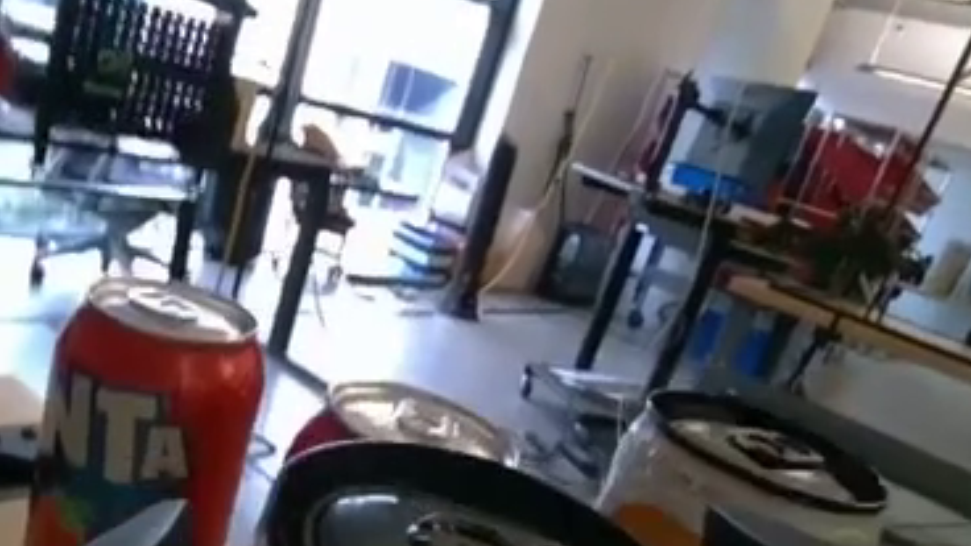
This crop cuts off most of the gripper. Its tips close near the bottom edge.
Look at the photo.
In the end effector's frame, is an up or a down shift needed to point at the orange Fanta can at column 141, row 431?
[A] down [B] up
[A] down

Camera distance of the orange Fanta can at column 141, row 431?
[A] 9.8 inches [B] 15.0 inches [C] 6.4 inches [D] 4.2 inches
[A] 9.8 inches

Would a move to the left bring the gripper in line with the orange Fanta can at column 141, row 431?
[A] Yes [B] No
[A] Yes

